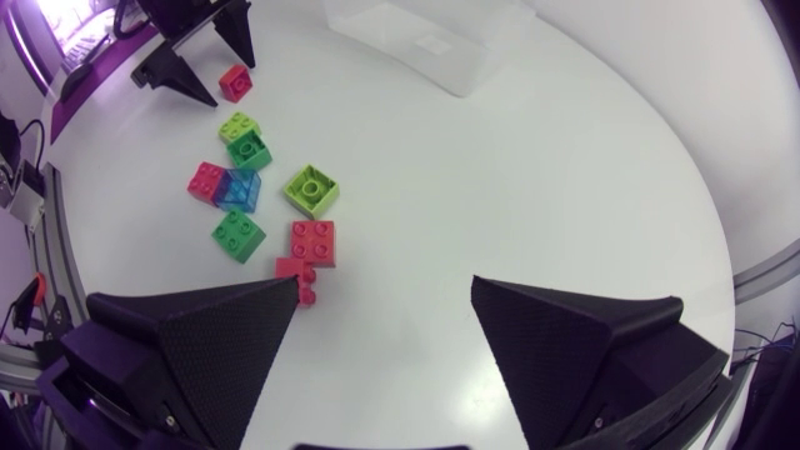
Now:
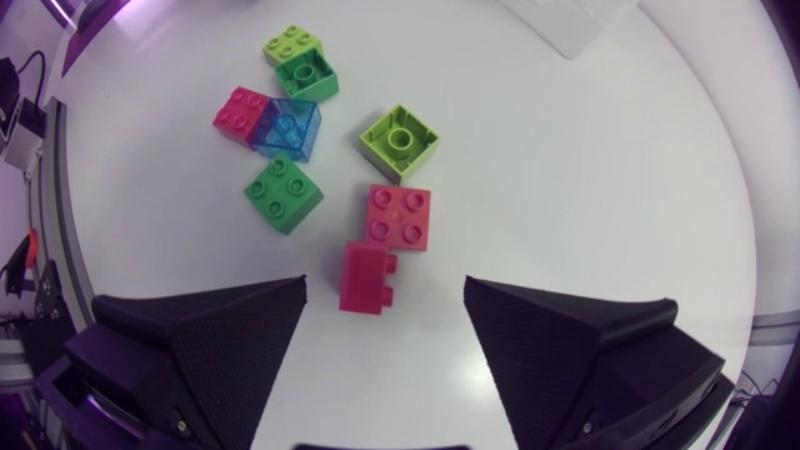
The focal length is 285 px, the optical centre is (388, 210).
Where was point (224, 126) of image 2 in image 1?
[195, 191]
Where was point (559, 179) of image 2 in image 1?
[445, 198]
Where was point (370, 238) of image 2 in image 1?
[293, 256]
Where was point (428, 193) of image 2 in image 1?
[331, 222]
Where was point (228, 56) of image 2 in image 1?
[193, 137]
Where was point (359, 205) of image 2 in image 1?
[289, 237]
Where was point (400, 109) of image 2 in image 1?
[310, 167]
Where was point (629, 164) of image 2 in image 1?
[522, 172]
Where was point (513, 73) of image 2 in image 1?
[404, 122]
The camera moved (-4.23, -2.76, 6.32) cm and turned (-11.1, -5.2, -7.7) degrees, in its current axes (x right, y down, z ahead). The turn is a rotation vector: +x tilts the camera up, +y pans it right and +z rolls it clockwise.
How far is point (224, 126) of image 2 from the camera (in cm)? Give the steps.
Match in image 1: (195, 191)
Lens distortion: too large to triangulate
Depth by eye ≈ 15.0 cm
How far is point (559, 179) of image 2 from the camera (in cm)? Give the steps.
Match in image 1: (445, 198)
Lens distortion: too large to triangulate
Depth by eye ≈ 17.2 cm
